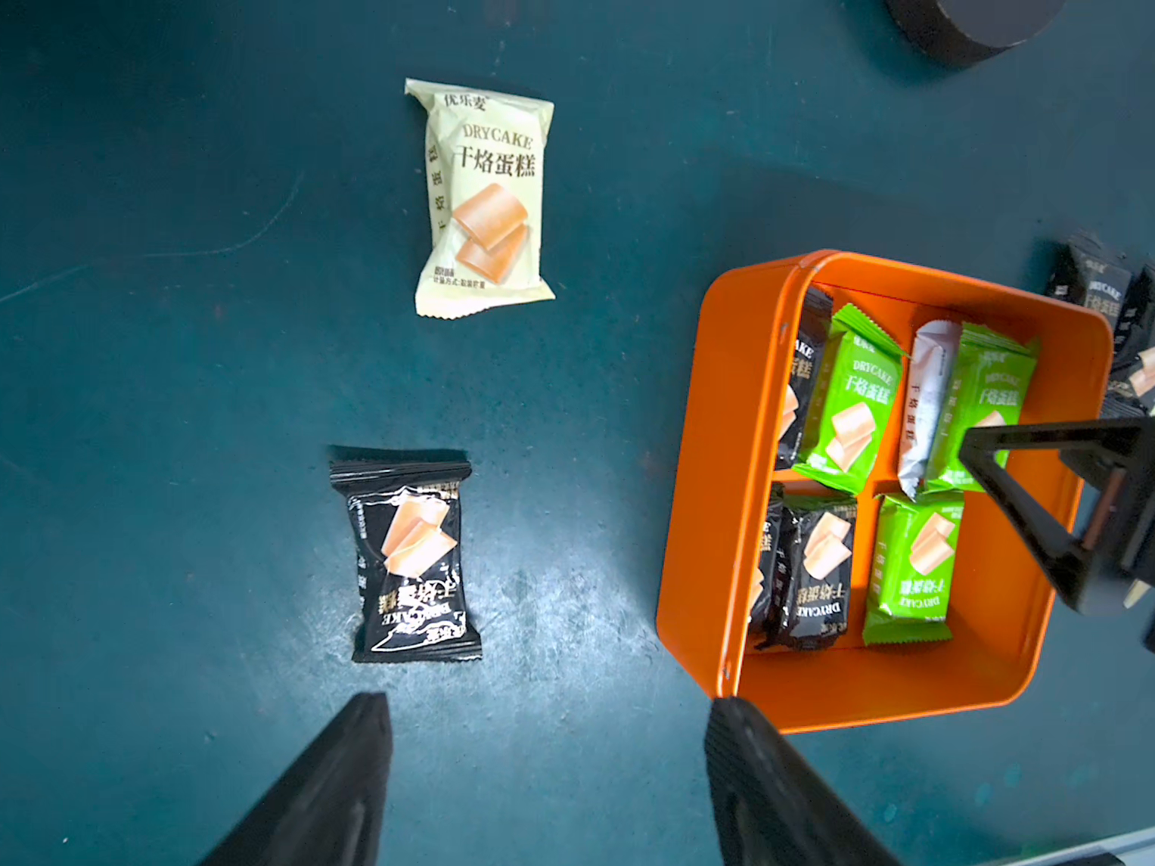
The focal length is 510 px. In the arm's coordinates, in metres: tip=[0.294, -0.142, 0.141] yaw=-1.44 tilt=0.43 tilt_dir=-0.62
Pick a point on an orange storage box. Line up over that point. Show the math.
Orange storage box: pixel (849, 685)
Going straight down, the gripper lands at: (462, 520)
Error right in the image: about 0.180 m
Error up in the image: about -0.083 m
Image right, in the arm's axes = (cos(yaw), sin(yaw)) = (cos(-1.44), sin(-1.44)) = (0.130, -0.991)
Image up, in the arm's axes = (-sin(yaw), cos(yaw)) = (0.991, 0.130)
Move = error right * image right + error up * image up = 0.180 * (0.130, -0.991) + (-0.083) * (0.991, 0.130) = (-0.059, -0.189) m
Goal = tip + move = (0.294, -0.142) + (-0.059, -0.189) = (0.235, -0.331) m
Distance to move = sqrt((-0.059)^2 + (-0.189)^2) = 0.198 m
Lined up to begin with (within 0.02 m)? 0.198 >= 0.02, so no
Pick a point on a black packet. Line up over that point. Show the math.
Black packet: pixel (813, 329)
Going straight down, the gripper lands at: (462, 520)
Error right in the image: about 0.160 m
Error up in the image: about 0.077 m
Image right, in the arm's axes = (cos(yaw), sin(yaw)) = (cos(-1.44), sin(-1.44)) = (0.130, -0.991)
Image up, in the arm's axes = (-sin(yaw), cos(yaw)) = (0.991, 0.130)
Move = error right * image right + error up * image up = 0.160 * (0.130, -0.991) + 0.077 * (0.991, 0.130) = (0.097, -0.149) m
Goal = tip + move = (0.294, -0.142) + (0.097, -0.149) = (0.391, -0.291) m
Distance to move = sqrt(0.097^2 + (-0.149)^2) = 0.178 m
Lined up to begin with (within 0.02 m)? 0.178 >= 0.02, so no
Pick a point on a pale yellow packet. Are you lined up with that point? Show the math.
Pale yellow packet: pixel (485, 137)
Going straight down, the gripper lands at: (462, 520)
Error right in the image: about 0.009 m
Error up in the image: about 0.137 m
Image right, in the arm's axes = (cos(yaw), sin(yaw)) = (cos(-1.44), sin(-1.44)) = (0.130, -0.991)
Image up, in the arm's axes = (-sin(yaw), cos(yaw)) = (0.991, 0.130)
Move = error right * image right + error up * image up = 0.009 * (0.130, -0.991) + 0.137 * (0.991, 0.130) = (0.137, 0.009) m
Goal = tip + move = (0.294, -0.142) + (0.137, 0.009) = (0.431, -0.133) m
Distance to move = sqrt(0.137^2 + 0.009^2) = 0.137 m
Lined up (within 0.02 m)? 0.137 >= 0.02, so no
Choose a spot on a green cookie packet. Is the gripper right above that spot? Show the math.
Green cookie packet: pixel (909, 591)
Going straight down, the gripper lands at: (462, 520)
Error right in the image: about 0.235 m
Error up in the image: about -0.052 m
Image right, in the arm's axes = (cos(yaw), sin(yaw)) = (cos(-1.44), sin(-1.44)) = (0.130, -0.991)
Image up, in the arm's axes = (-sin(yaw), cos(yaw)) = (0.991, 0.130)
Move = error right * image right + error up * image up = 0.235 * (0.130, -0.991) + (-0.052) * (0.991, 0.130) = (-0.021, -0.240) m
Goal = tip + move = (0.294, -0.142) + (-0.021, -0.240) = (0.273, -0.382) m
Distance to move = sqrt((-0.021)^2 + (-0.240)^2) = 0.241 m
Lined up (within 0.02 m)? 0.241 >= 0.02, so no
